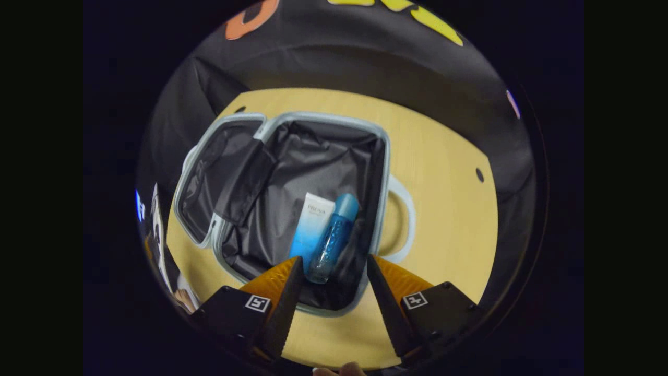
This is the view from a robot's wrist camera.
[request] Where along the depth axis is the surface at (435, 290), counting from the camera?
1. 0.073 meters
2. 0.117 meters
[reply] 1
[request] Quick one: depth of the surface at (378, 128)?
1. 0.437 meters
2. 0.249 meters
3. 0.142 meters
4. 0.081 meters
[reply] 2
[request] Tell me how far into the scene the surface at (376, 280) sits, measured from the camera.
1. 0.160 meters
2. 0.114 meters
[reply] 2
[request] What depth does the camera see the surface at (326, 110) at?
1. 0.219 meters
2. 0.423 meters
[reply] 2
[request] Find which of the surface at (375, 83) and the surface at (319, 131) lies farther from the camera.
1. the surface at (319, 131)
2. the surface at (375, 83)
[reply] 2
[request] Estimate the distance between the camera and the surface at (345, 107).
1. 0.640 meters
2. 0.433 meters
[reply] 2
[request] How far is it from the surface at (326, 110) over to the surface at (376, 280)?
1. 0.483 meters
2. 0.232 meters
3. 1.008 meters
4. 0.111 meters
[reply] 1
